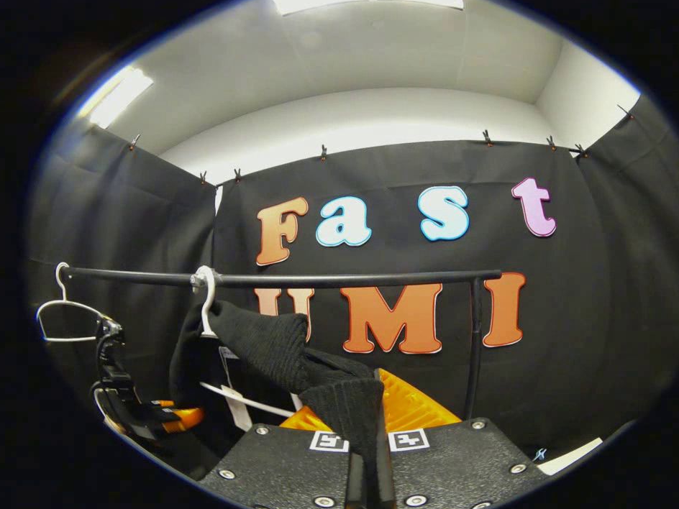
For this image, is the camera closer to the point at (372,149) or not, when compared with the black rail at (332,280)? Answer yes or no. no
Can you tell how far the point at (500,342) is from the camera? 637 mm
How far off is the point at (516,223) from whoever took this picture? 697 mm
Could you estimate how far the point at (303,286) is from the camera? 298 mm
